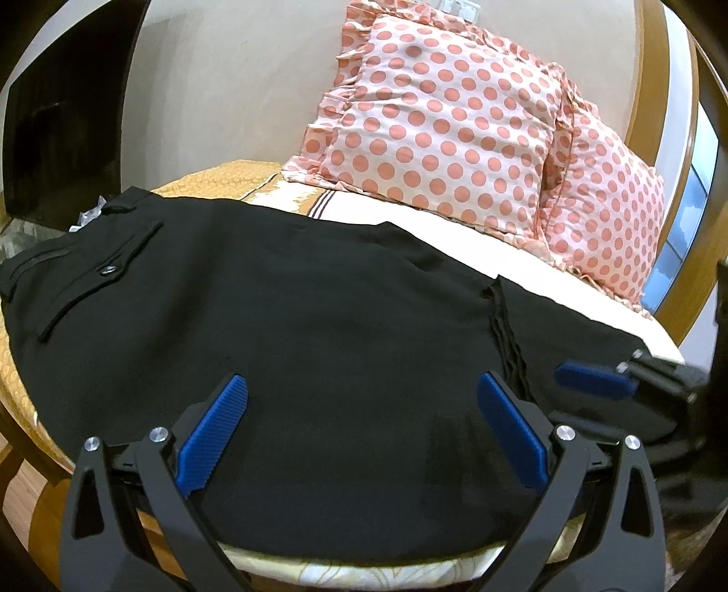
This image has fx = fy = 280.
Distance to pixel (443, 321) exceeds distance to pixel (144, 387) by how much? Give it in cm.
Answer:
~10.5 cm
depth from camera for the wrinkled seam ridge at (505, 337)
Give it in cm.
Answer:
~18.3 cm
Range to pixel (391, 308)? Give it in cm.
Answer:
~18.8 cm
